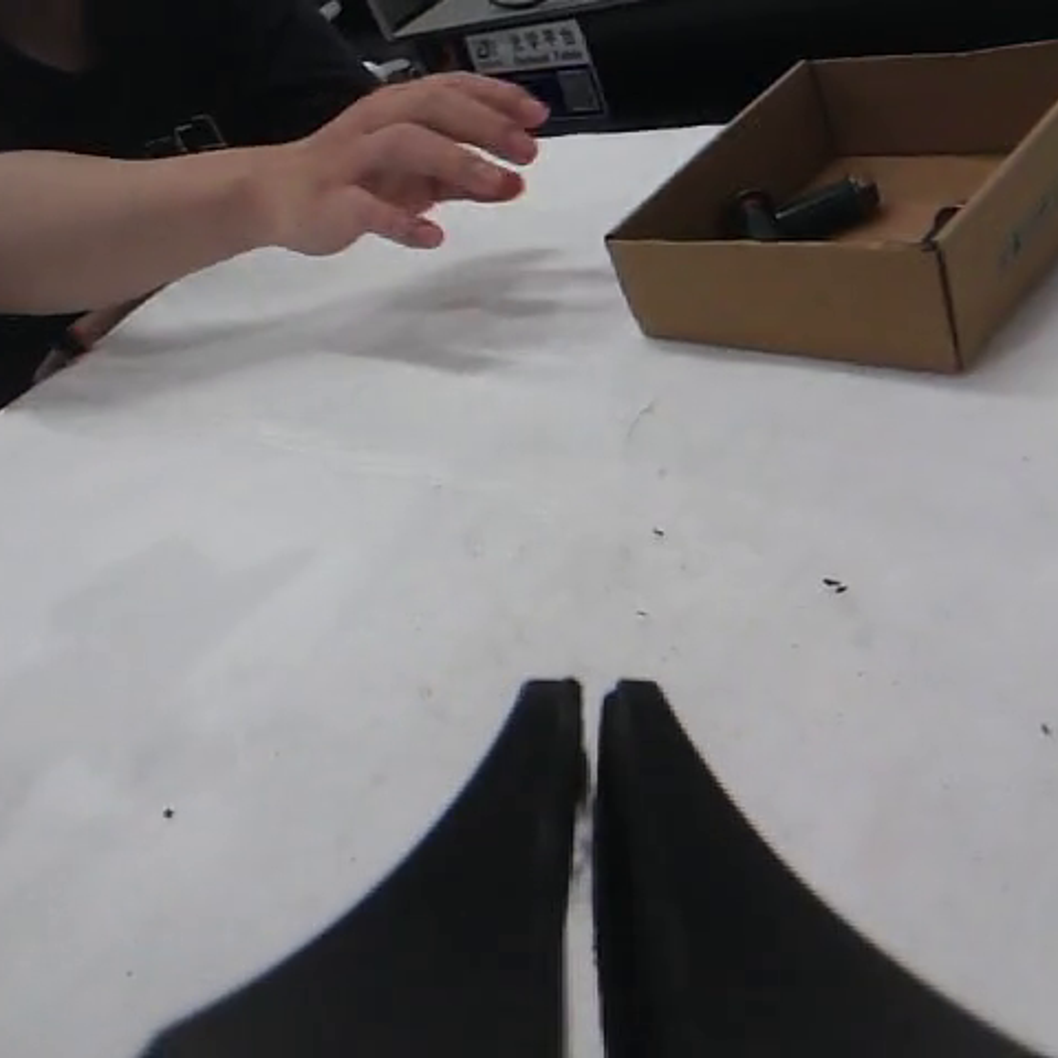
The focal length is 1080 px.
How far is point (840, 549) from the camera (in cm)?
34.3
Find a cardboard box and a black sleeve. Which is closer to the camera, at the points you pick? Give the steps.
Cardboard box: at (781, 298), depth ≈ 41.5 cm
Black sleeve: at (300, 71), depth ≈ 90.5 cm
Compare the depths: 41.5 < 90.5
Answer: cardboard box
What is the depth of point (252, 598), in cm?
44.6
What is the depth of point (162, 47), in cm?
84.3
